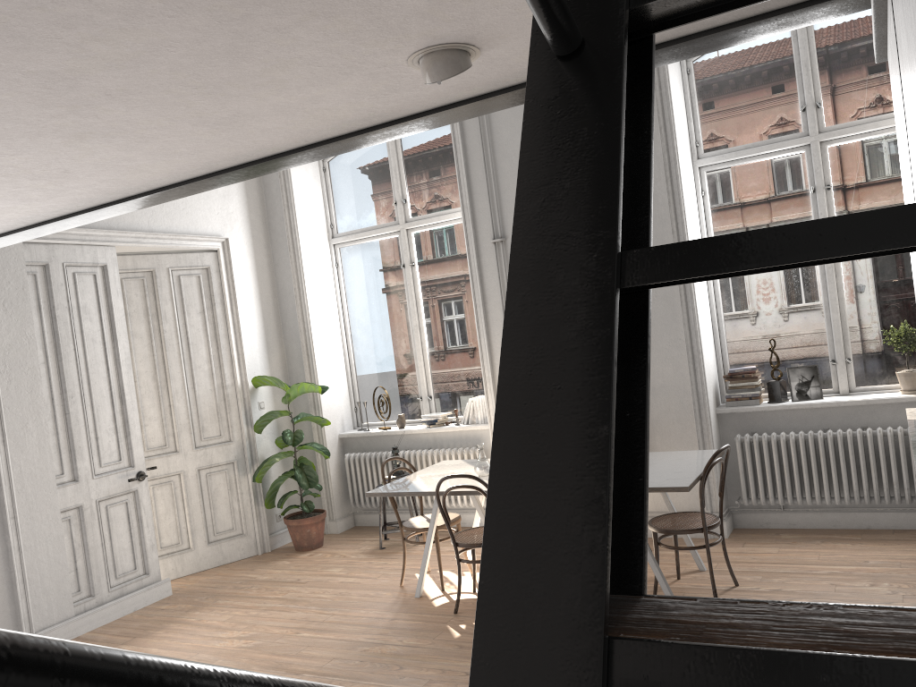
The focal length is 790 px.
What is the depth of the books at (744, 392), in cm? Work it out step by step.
Endpoints: (726, 393), (762, 391)
Real size ≈ 28.3 cm
Size in the image = √((762 - 726)² + (393 - 391)²) = 36 px
Depth = focal length · real size / size in the image = 790 · 28.3 / 36 = 621.0 cm
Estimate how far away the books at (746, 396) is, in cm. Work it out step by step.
Endpoints: (725, 396), (762, 395)
Real size ≈ 28.4 cm
Size in the image = √((762 - 725)² + (396 - 395)²) = 37 px
Depth = focal length · real size / size in the image = 790 · 28.4 / 37 = 606.4 cm
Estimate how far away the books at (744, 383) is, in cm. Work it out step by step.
Endpoints: (726, 385), (762, 383)
Real size ≈ 27.8 cm
Size in the image = √((762 - 726)² + (385 - 383)²) = 36 px
Depth = focal length · real size / size in the image = 790 · 27.8 / 36 = 610.1 cm
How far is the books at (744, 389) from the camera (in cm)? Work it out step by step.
Endpoints: (726, 391), (762, 388)
Real size ≈ 27.9 cm
Size in the image = √((762 - 726)² + (391 - 388)²) = 36 px
Depth = focal length · real size / size in the image = 790 · 27.9 / 36 = 612.2 cm
